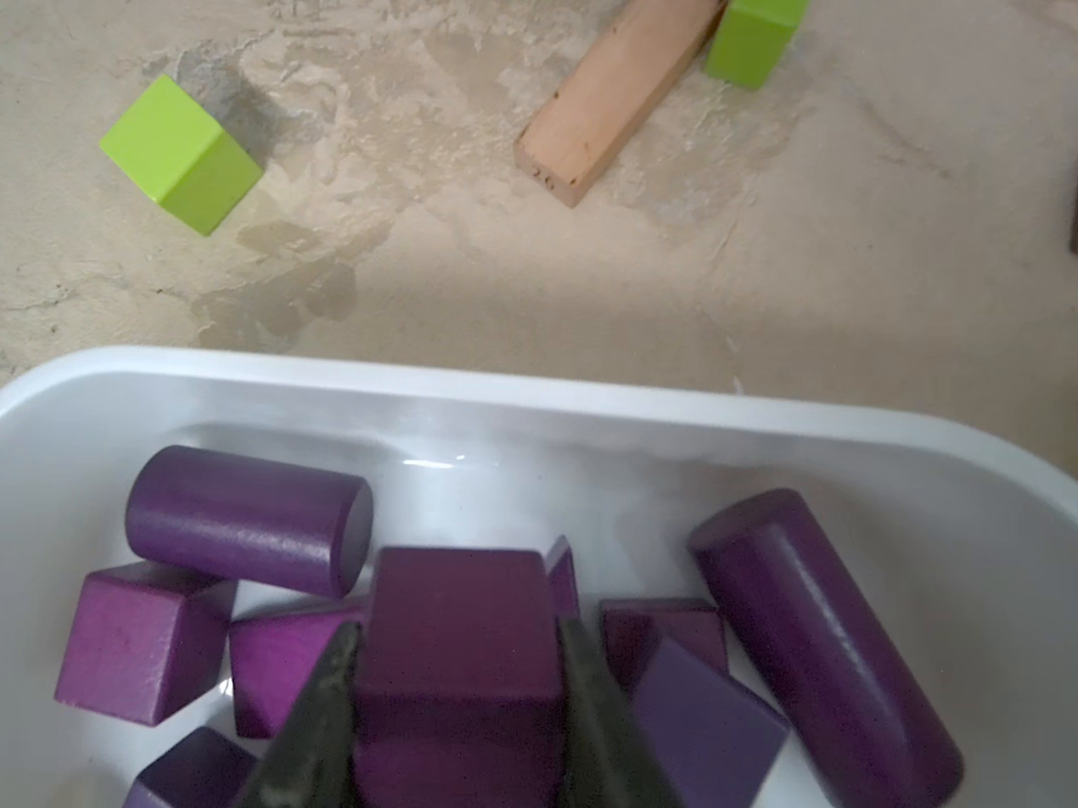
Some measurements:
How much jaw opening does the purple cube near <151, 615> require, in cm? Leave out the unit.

4.0

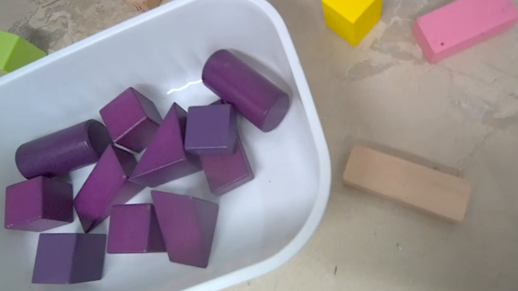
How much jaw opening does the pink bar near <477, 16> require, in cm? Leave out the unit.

3.2

